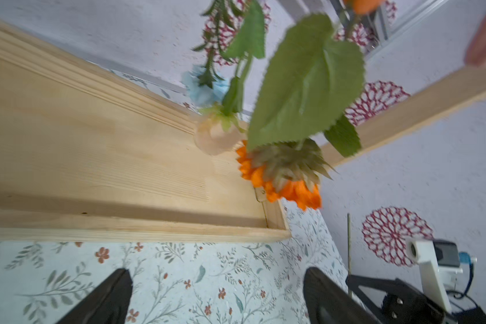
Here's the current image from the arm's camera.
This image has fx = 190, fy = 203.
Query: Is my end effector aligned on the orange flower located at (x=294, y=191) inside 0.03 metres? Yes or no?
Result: no
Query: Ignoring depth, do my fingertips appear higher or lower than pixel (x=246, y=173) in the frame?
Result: lower
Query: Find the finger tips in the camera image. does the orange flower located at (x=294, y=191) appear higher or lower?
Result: higher
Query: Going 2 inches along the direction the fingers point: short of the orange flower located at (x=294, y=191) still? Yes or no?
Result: yes
